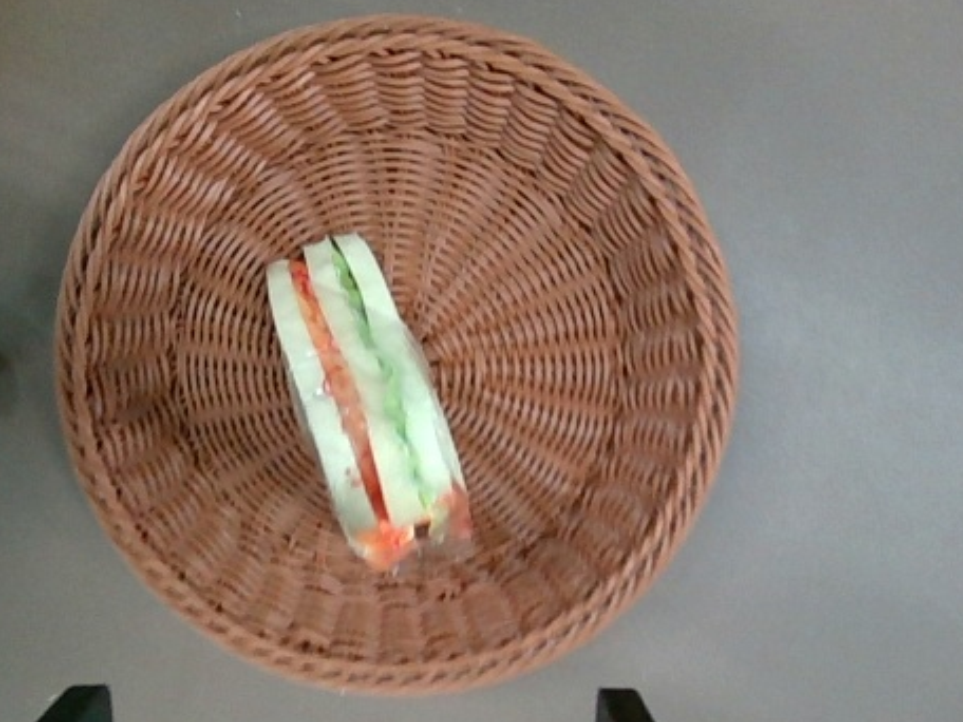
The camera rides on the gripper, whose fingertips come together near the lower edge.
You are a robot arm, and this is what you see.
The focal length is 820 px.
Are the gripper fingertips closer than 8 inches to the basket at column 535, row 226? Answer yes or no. No.
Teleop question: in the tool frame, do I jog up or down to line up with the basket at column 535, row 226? Up.
